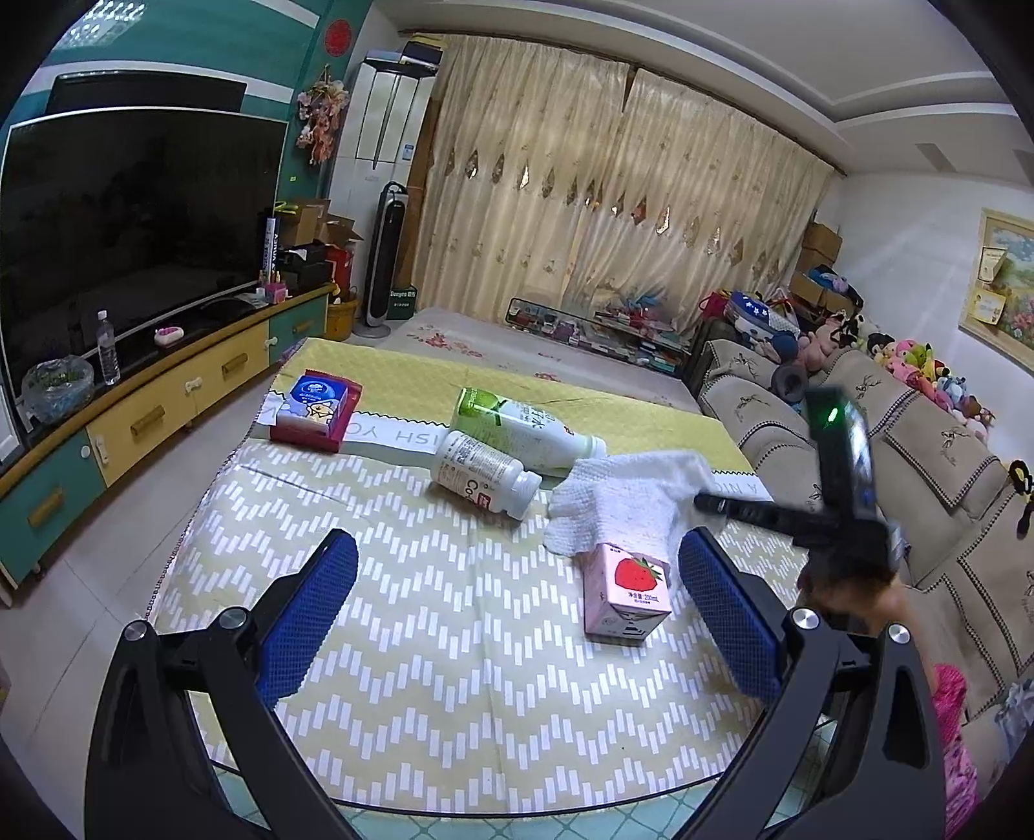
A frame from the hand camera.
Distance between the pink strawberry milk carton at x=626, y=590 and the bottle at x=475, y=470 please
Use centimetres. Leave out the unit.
14.3
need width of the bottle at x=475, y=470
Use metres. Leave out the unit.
0.045
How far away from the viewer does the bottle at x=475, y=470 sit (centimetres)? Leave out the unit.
30.5
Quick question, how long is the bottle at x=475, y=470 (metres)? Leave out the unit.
0.084
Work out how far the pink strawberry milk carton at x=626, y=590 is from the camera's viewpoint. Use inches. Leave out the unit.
9.2
